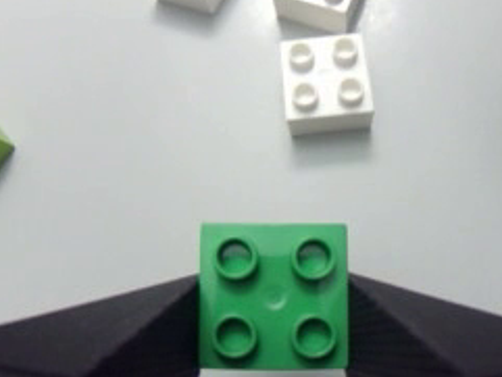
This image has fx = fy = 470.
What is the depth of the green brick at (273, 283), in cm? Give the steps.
Physical size: about 3.0 cm
Edges: (273, 223), (273, 369)
Size in the image = 369 - 223 = 146 px
Distance from the camera = focal length * physical size / size in the image = 470 * 3.0 / 146 = 9.7 cm
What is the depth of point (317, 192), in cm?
17.6
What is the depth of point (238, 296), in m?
0.09
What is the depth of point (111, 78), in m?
0.20
